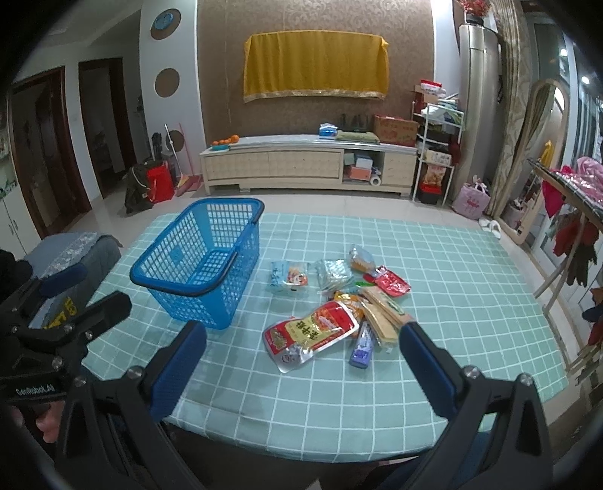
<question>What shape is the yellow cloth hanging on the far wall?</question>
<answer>It is roughly rectangular.</answer>
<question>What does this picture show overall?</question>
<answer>A robot's grippers reach over a table in a living room, with a blue basket and a pile of packaged goods on a checked cloth.</answer>
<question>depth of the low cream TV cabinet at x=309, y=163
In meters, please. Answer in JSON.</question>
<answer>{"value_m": 1.61}</answer>
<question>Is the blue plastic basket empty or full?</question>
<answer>The blue basket is empty.</answer>
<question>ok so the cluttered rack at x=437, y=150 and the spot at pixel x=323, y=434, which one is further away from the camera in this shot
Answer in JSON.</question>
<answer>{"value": "cluttered rack at x=437, y=150"}</answer>
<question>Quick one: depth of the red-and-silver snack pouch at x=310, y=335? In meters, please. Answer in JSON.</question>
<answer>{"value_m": 0.33}</answer>
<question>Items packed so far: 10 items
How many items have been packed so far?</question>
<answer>10 items have been packed so far.</answer>
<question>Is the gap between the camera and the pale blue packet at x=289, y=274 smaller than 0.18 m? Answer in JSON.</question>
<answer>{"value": false}</answer>
